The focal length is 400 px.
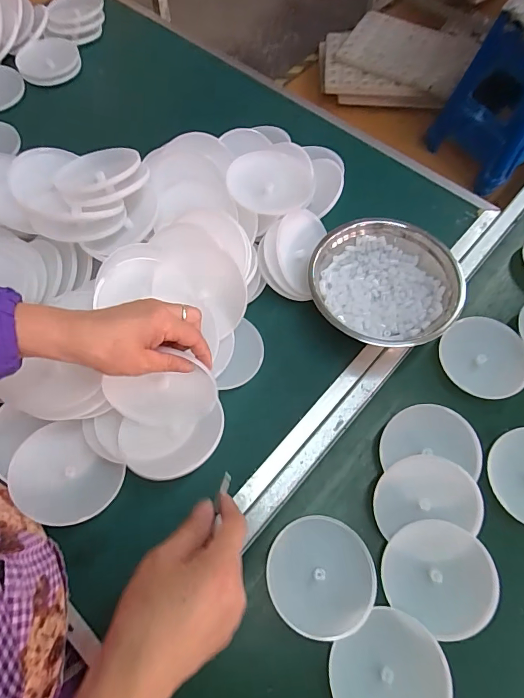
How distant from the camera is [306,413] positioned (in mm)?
498

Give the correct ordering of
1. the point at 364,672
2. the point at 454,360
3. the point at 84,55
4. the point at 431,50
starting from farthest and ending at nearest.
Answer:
the point at 431,50 → the point at 84,55 → the point at 454,360 → the point at 364,672

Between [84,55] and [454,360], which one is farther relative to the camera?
[84,55]

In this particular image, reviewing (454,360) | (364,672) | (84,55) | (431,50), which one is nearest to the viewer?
(364,672)

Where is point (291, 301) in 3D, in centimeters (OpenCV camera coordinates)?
(4.1, -6.6, 55.2)

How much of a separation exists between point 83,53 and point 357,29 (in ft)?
4.803

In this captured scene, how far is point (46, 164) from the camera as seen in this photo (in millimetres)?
546

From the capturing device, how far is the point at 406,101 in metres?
1.691

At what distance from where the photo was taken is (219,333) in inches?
18.31

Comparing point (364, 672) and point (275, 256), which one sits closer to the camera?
point (364, 672)

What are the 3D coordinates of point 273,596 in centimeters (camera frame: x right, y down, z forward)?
(1.2, 25.8, 41.7)

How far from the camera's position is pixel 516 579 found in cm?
43.2

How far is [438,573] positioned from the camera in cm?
42.0

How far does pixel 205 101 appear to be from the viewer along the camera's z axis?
2.687 ft

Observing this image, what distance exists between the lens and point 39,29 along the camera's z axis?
0.768 metres

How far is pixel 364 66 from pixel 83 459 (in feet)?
6.313

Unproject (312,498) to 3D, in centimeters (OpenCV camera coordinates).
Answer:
(5.9, 17.4, 46.6)

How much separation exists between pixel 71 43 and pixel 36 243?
0.515 m

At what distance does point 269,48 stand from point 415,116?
0.904 m

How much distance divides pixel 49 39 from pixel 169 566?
96.1cm

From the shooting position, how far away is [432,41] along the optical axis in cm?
166.4

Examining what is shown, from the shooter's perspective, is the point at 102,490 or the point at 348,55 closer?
the point at 102,490

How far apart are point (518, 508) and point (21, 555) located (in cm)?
51.1
